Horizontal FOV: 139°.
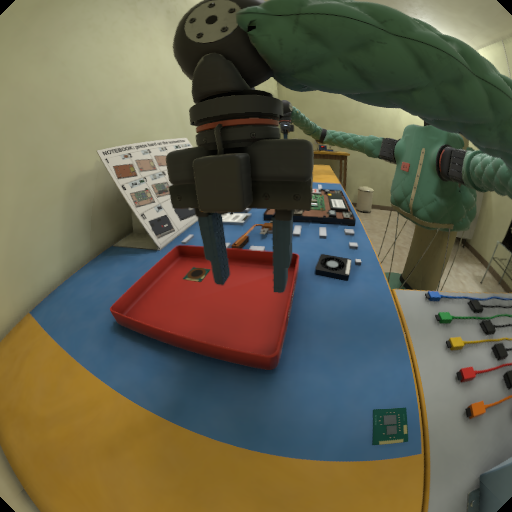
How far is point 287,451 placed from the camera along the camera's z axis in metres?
0.12

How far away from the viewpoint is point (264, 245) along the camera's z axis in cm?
44.2

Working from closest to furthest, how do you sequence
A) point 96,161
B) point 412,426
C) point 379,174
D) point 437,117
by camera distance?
point 437,117
point 412,426
point 96,161
point 379,174

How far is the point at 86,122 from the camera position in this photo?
1.136 ft

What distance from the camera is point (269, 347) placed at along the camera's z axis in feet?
0.72

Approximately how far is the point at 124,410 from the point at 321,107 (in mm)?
3566

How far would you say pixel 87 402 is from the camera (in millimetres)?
144

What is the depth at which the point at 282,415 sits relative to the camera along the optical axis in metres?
0.15

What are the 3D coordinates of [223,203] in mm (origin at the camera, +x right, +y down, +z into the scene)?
(-20, -32, 126)

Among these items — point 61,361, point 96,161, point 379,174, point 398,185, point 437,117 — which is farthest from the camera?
point 379,174

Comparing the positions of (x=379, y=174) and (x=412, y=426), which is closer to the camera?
(x=412, y=426)

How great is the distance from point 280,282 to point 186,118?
91.9cm

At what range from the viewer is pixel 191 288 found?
0.32m

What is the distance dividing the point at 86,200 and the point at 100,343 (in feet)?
1.30

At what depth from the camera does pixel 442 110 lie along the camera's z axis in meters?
0.08

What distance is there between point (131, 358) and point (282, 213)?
241mm

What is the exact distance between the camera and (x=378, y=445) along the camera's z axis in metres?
0.11

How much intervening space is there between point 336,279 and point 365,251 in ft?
0.41

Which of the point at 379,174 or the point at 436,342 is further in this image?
the point at 379,174

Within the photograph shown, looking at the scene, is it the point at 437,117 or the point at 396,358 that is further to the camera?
the point at 396,358

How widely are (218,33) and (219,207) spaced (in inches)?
4.49

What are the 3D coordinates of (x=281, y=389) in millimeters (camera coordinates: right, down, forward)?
(25, 131, 178)

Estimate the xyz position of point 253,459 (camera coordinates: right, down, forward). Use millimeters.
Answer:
(-2, 168, 117)
